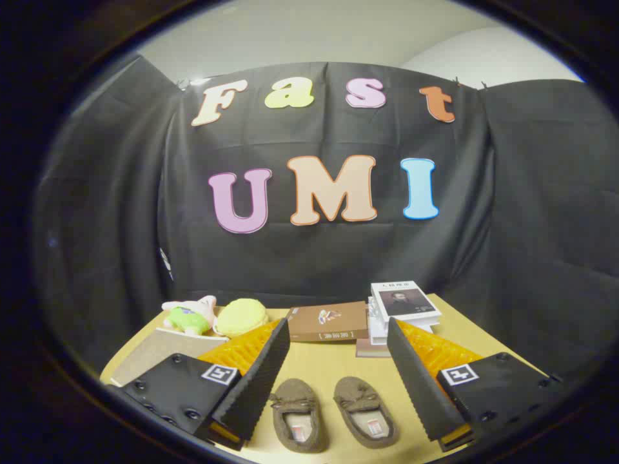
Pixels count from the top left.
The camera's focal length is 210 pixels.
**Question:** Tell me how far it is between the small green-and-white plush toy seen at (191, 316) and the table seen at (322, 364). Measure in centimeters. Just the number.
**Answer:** 42.0

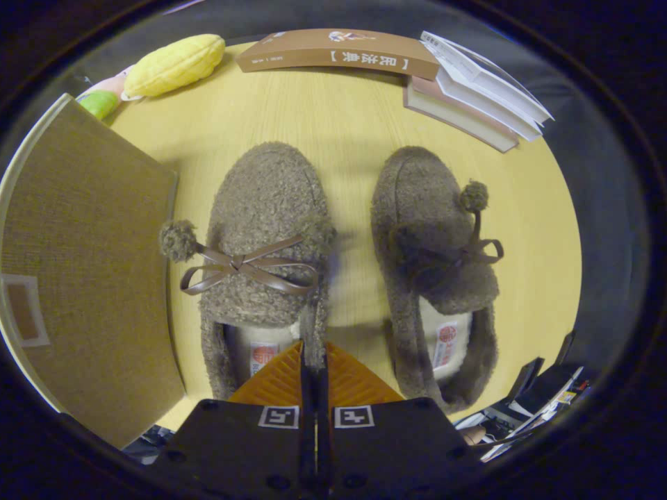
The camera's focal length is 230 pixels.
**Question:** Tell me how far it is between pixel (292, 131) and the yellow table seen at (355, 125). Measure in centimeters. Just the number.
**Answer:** 6.8

